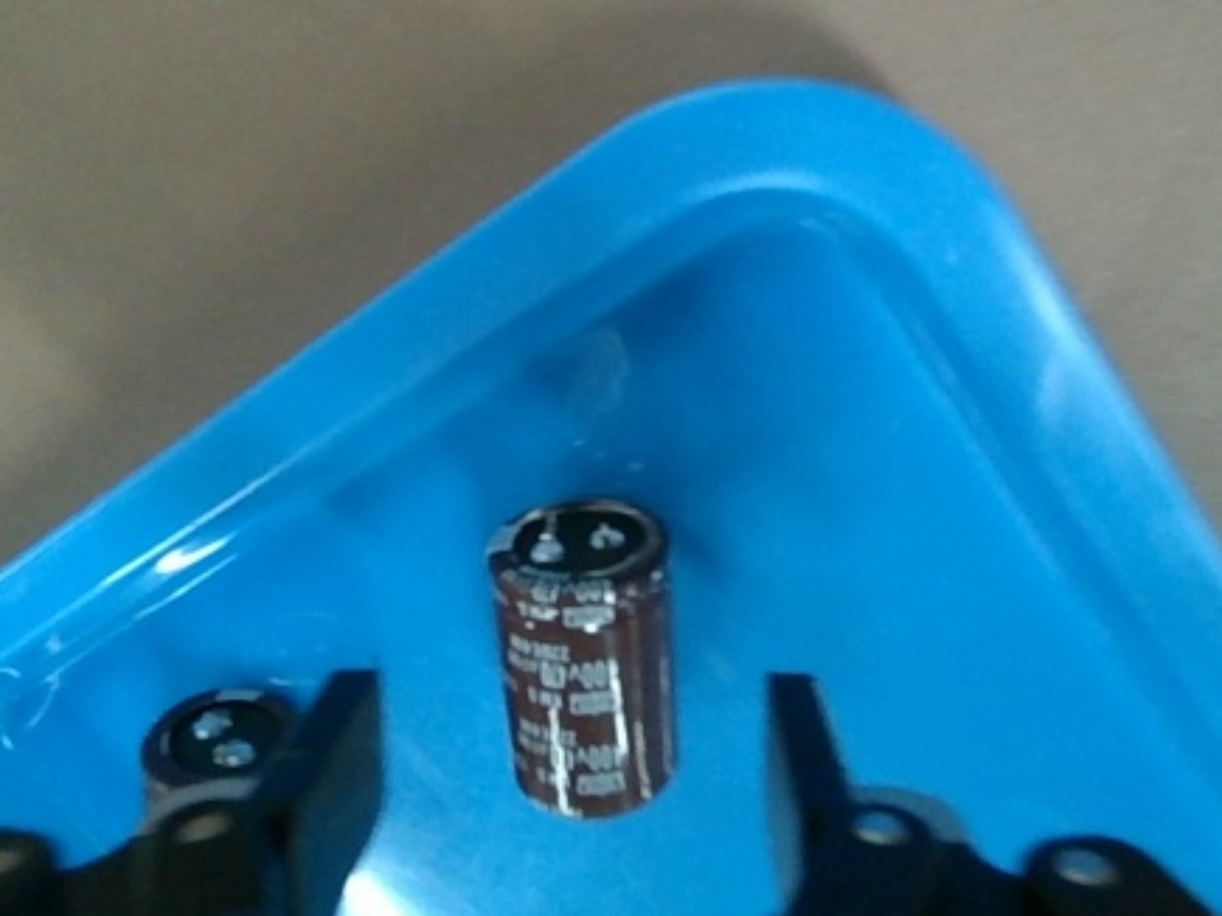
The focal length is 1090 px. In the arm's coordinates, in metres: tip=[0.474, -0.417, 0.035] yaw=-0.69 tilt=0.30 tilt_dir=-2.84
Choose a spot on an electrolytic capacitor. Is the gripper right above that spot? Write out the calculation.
Electrolytic capacitor: at (582, 658)
Where the gripper would land: (570, 763)
Offset right in the image: about 0.004 m
Offset up in the image: about 0.024 m
Image right, in the arm's axes = (cos(yaw), sin(yaw)) = (cos(-0.69), sin(-0.69)) = (0.771, -0.637)
Image up, in the arm's axes = (-sin(yaw), cos(yaw)) = (0.637, 0.771)
Move = offset right * image right + offset up * image up = 0.004 * (0.771, -0.637) + 0.024 * (0.637, 0.771) = (0.018, 0.016) m
Target = tip + move = (0.474, -0.417) + (0.018, 0.016) = (0.492, -0.401) m
Length of the move = sqrt(0.018^2 + 0.016^2) = 0.024 m
Lined up (within 0.02 m)? 0.024 >= 0.02, so no
